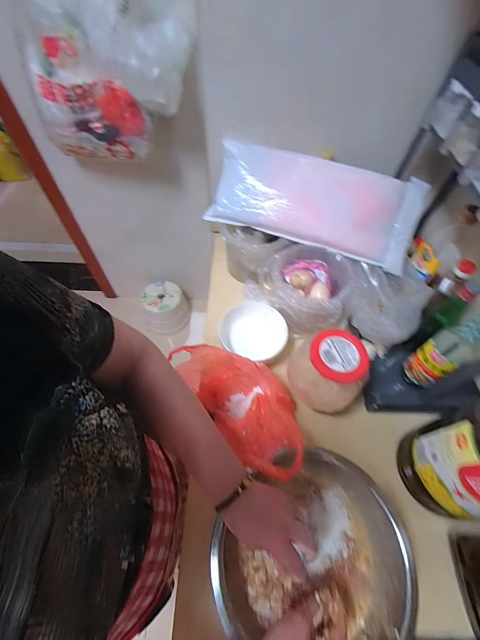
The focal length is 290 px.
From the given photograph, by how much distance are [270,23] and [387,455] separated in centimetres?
82.7

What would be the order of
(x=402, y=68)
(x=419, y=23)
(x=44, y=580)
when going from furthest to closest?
(x=402, y=68), (x=419, y=23), (x=44, y=580)

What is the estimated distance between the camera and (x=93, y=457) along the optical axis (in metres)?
0.24

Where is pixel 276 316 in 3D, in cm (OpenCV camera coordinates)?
(8.5, -0.9, 67.1)

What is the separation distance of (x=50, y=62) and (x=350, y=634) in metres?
1.26

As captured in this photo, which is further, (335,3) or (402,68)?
(402,68)

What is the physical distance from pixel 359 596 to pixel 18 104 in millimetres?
1404

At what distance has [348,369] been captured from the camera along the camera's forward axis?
0.50 metres

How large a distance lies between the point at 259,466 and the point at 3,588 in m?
0.31

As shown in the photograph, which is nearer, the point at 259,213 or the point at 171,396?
the point at 171,396

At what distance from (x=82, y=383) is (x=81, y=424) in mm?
33

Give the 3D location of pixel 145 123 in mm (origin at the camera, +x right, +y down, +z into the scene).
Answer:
(-261, -541, 796)

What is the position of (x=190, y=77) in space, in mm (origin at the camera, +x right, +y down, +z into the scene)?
(-124, -605, 722)

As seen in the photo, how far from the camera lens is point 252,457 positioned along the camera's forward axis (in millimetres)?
441

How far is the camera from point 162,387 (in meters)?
0.36

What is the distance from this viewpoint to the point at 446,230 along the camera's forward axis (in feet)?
2.01

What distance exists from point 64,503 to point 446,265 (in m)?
0.76

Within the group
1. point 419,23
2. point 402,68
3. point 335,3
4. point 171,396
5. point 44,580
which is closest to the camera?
point 44,580

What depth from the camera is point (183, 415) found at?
367mm

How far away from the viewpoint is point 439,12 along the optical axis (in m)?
0.47

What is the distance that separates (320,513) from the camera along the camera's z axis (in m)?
0.48

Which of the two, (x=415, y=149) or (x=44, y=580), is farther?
(x=415, y=149)

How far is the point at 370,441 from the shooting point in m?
0.58
